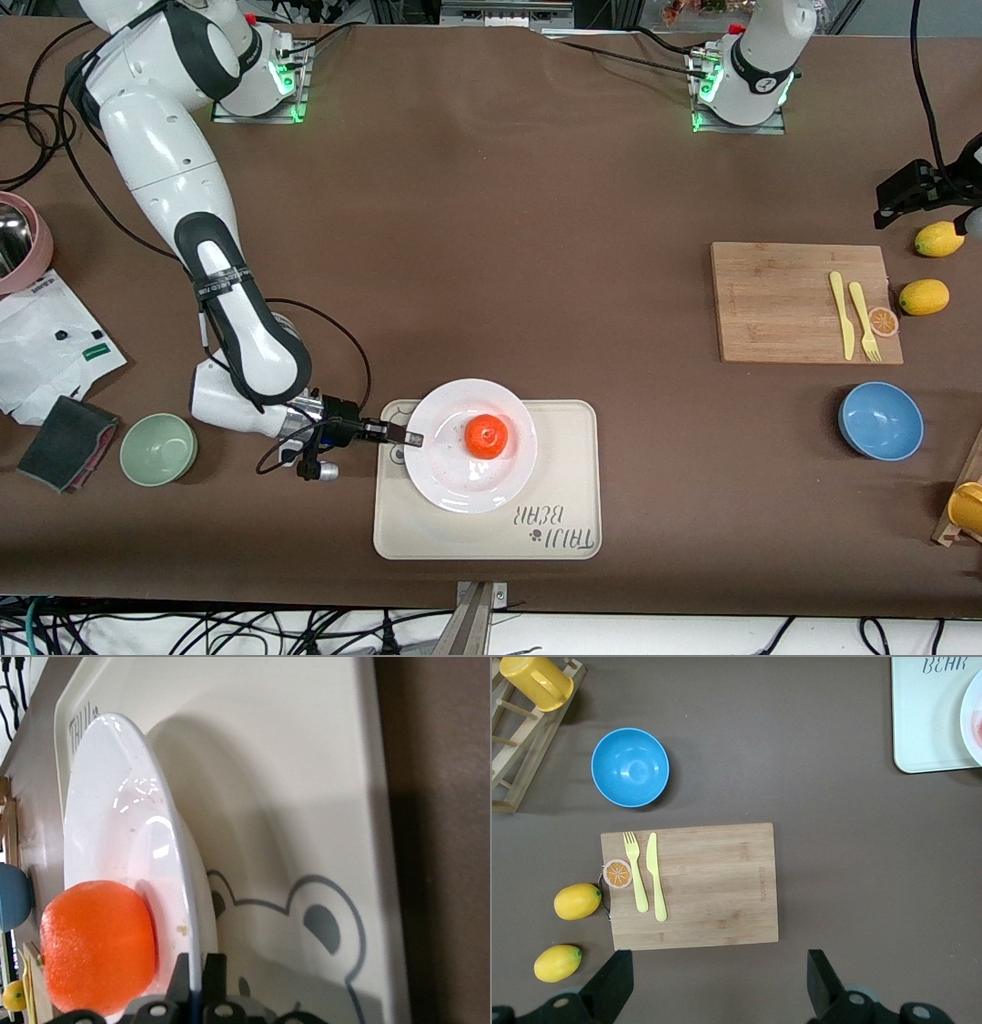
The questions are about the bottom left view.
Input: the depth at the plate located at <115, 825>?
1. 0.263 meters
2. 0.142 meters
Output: 1. 0.263 meters
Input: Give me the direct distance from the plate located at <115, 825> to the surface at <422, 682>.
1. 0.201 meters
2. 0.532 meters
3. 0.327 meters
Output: 1. 0.201 meters
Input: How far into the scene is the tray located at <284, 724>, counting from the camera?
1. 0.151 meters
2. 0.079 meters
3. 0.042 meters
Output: 1. 0.151 meters
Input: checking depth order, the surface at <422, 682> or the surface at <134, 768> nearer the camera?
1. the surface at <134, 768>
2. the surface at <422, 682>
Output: 2. the surface at <422, 682>
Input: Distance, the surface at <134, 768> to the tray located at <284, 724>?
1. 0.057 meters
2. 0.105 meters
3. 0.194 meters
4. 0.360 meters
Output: 2. 0.105 meters
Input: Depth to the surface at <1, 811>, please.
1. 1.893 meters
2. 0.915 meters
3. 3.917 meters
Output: 2. 0.915 meters
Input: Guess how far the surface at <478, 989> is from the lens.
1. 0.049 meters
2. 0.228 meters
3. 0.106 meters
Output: 3. 0.106 meters
